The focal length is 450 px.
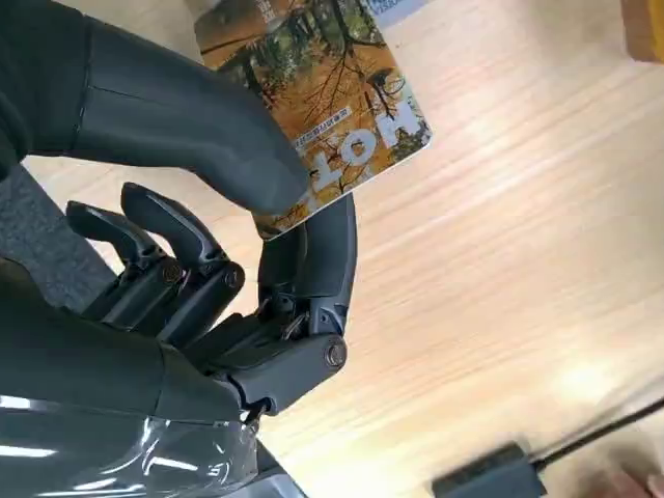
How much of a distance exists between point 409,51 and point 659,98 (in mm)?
119

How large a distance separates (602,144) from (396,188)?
3.86 inches

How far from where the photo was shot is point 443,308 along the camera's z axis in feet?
0.825

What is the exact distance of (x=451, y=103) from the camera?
194mm

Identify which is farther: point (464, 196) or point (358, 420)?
point (358, 420)

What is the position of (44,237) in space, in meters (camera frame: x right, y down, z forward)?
(-0.630, -0.026, 0.940)

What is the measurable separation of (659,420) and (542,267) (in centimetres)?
18.7

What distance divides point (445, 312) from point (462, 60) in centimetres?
13.1

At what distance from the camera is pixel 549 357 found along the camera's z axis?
28.3 cm

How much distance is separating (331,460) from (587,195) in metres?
0.224

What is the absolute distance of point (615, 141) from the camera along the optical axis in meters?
0.216

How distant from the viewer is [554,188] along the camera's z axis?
0.734 feet

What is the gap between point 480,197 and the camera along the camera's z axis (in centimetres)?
22.0

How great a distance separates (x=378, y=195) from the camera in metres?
0.211

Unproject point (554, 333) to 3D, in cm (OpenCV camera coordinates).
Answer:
(13.2, 5.0, 27.4)

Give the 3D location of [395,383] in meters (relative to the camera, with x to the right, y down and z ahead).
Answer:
(0.038, 0.082, 0.275)

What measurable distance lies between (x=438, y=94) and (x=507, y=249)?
0.092 meters

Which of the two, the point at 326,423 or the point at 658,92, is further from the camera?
the point at 326,423

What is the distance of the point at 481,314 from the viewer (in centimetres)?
25.8

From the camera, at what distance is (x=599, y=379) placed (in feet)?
0.984
